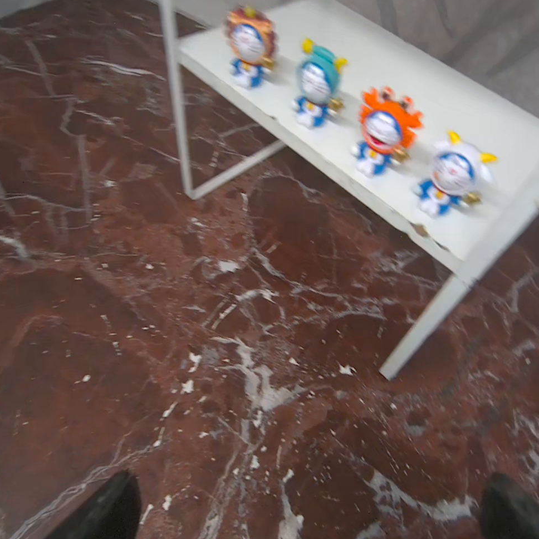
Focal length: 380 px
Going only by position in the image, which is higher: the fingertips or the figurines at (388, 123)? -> the figurines at (388, 123)
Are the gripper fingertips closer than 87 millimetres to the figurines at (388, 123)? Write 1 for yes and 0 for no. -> 0
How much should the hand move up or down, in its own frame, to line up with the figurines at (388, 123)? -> 61 millimetres up
